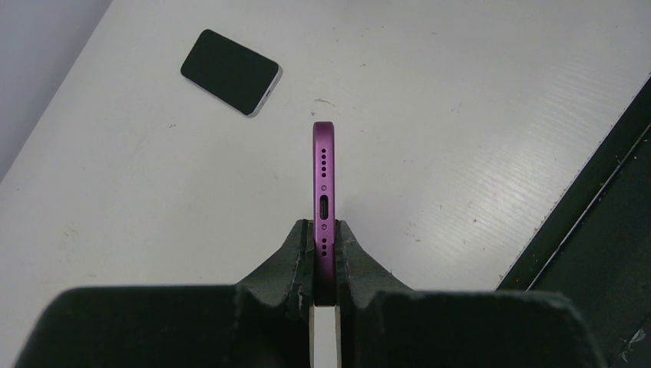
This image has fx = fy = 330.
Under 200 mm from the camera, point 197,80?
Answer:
No.
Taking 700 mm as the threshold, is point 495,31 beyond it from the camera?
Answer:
No.
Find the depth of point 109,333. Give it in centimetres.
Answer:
3.1 cm.
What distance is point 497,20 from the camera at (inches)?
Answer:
11.6 in.
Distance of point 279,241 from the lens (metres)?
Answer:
0.337 m.
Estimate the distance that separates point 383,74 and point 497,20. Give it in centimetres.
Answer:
11.0 cm.
